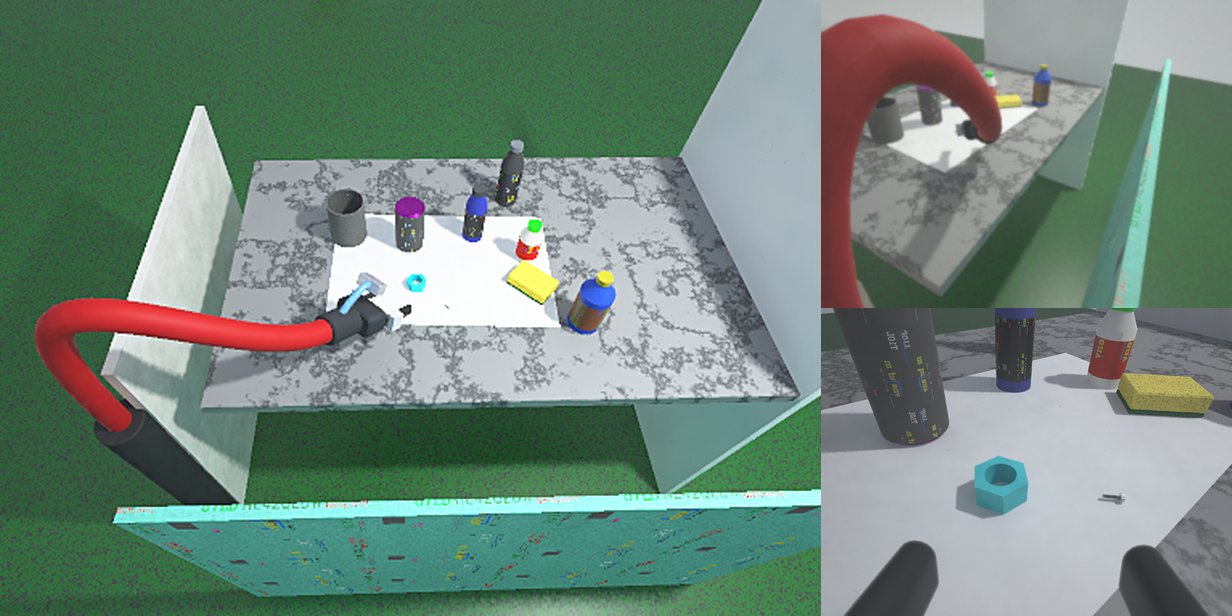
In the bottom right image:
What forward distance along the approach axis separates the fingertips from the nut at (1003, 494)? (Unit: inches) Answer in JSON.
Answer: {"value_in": 3.2}
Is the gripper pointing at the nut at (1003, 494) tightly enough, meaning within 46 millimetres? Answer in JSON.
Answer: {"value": true}
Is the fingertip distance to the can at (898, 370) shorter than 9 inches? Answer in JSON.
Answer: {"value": true}
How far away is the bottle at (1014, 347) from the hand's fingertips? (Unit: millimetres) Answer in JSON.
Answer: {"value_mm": 273}
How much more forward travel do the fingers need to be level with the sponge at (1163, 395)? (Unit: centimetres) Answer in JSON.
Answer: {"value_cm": 22.9}
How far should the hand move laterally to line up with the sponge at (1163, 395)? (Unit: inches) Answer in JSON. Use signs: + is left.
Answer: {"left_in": -6.1}
